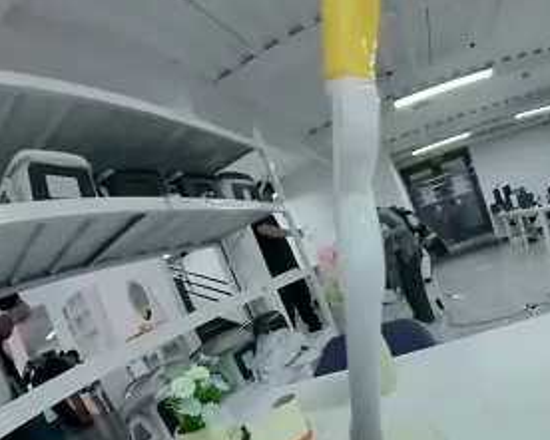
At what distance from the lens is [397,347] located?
58.5 centimetres

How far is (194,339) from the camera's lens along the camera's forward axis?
394.1 cm

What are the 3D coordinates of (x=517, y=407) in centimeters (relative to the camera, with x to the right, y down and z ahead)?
(28.2, 21.2, 22.7)

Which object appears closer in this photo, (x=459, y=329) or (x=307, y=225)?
(x=459, y=329)

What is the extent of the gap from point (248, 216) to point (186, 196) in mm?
428

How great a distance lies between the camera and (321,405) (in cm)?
48.8

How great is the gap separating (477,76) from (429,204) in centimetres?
238.8

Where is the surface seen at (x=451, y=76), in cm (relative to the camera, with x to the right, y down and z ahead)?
(213.7, -207.5, 360.6)

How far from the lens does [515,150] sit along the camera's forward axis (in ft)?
14.012

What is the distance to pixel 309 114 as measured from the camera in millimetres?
3974

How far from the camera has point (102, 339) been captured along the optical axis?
4.097m

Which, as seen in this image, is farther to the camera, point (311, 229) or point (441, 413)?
point (311, 229)

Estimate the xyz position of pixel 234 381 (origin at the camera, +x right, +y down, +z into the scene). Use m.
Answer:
(-0.215, 0.681, 1.223)

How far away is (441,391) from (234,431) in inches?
14.44

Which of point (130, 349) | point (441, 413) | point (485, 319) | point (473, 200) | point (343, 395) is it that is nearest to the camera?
point (441, 413)

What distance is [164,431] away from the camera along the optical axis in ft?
2.845

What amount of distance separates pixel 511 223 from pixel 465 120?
201.7 centimetres

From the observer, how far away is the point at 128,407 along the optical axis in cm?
95.4

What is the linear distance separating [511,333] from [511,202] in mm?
4980

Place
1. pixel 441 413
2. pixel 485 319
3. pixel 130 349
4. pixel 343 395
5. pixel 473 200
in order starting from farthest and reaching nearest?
1. pixel 473 200
2. pixel 485 319
3. pixel 130 349
4. pixel 343 395
5. pixel 441 413

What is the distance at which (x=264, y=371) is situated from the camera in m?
1.243

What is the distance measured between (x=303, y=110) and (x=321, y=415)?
377.5 cm
